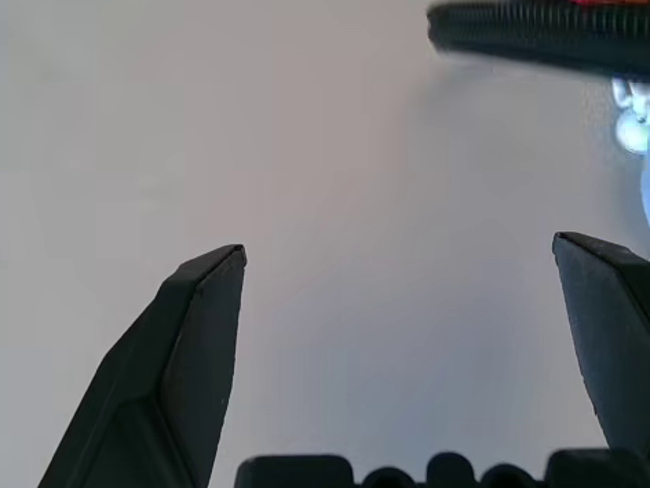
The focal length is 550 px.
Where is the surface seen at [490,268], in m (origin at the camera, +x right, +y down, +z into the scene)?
(0.068, 0.010, 0.218)

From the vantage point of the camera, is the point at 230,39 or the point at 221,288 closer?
the point at 221,288

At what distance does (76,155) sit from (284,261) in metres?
0.137

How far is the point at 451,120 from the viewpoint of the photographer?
246 mm

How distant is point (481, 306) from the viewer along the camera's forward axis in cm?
21.4

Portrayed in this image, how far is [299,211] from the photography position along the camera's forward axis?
0.821 ft

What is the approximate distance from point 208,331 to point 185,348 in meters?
0.012

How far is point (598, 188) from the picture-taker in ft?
0.715

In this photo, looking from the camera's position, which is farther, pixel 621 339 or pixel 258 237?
pixel 258 237

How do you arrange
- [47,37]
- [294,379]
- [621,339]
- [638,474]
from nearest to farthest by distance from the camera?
[638,474] < [621,339] < [294,379] < [47,37]

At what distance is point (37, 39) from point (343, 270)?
0.249 meters

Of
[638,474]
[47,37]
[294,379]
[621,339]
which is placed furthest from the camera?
[47,37]

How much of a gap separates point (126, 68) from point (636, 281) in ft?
0.966

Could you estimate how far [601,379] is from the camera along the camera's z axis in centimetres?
9.6

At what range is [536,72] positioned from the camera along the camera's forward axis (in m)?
0.244

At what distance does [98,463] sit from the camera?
0.234 feet

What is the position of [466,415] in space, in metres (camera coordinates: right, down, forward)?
(0.053, 0.064, 0.202)

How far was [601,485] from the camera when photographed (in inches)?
2.34

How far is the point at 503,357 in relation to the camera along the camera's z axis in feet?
0.672

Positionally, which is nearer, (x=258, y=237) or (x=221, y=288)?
(x=221, y=288)

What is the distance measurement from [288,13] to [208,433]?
25.1 cm

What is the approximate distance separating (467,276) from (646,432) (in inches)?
5.59

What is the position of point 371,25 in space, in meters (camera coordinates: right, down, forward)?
(0.024, -0.112, 0.277)
